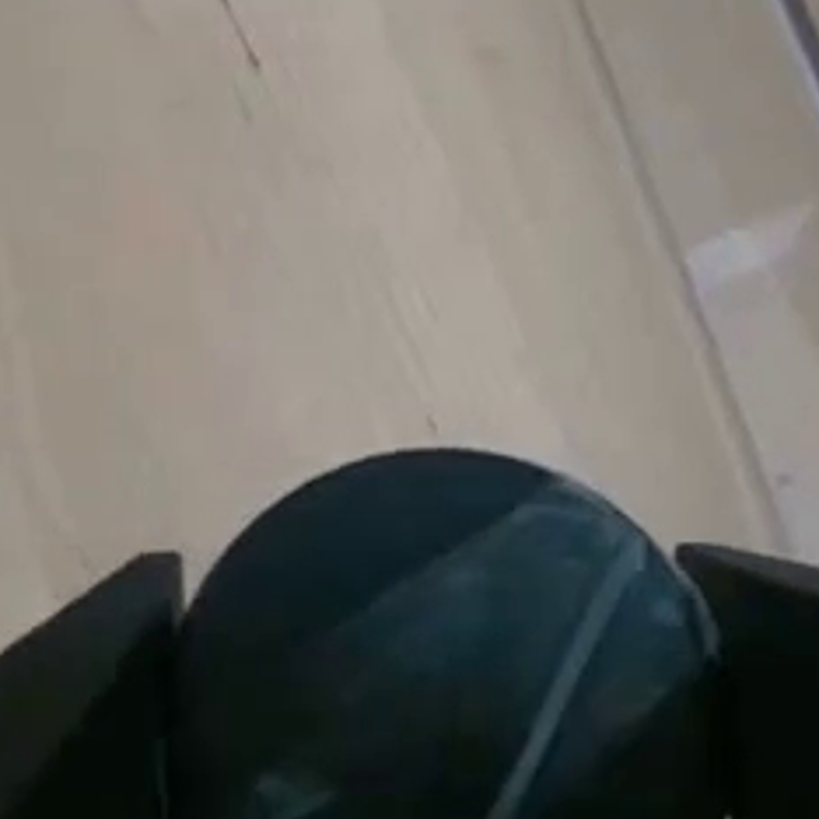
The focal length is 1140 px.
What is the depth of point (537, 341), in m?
0.204
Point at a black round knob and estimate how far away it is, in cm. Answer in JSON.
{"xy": [442, 733], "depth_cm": 9.0}
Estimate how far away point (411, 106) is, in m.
0.217
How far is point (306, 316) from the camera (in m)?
0.208
